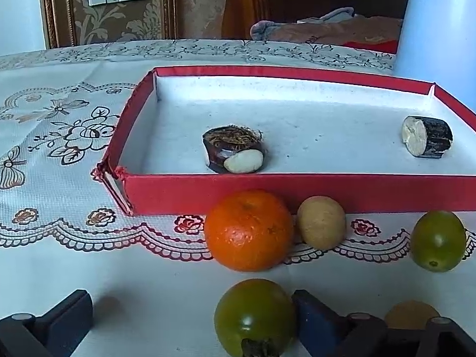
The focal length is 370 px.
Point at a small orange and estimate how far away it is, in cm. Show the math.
Pixel: (248, 231)
Endpoints: (203, 230), (293, 230)
Apparent size = 293 - 203 = 90 px
Real size: about 4.3 cm
Distance = focal length * real size / apparent size = 370 * 4.3 / 90 = 17.7 cm
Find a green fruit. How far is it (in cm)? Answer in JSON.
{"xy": [438, 233], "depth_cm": 16.5}
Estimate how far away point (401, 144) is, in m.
0.289
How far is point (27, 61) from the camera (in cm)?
56.8
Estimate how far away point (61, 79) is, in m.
0.457
